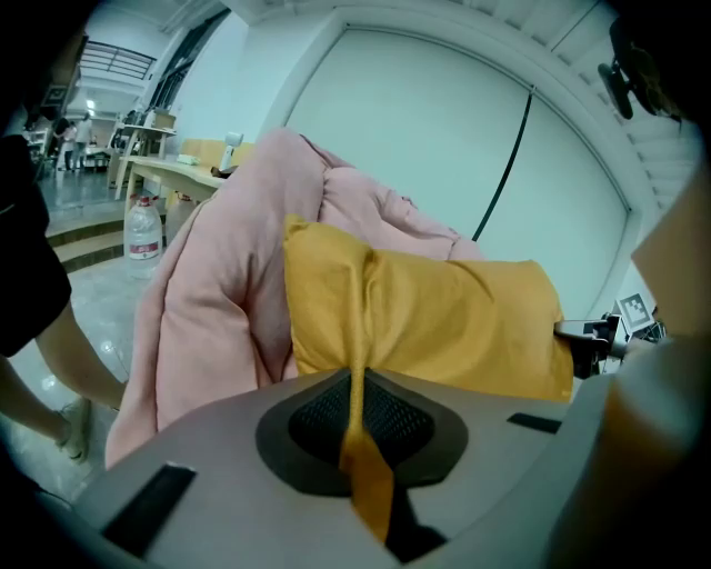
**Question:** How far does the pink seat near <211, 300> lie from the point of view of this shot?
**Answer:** 11.0 centimetres

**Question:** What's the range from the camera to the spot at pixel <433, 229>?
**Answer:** 36.7 centimetres

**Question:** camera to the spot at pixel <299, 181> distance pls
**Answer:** 21.0 centimetres

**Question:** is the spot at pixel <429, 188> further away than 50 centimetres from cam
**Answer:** Yep

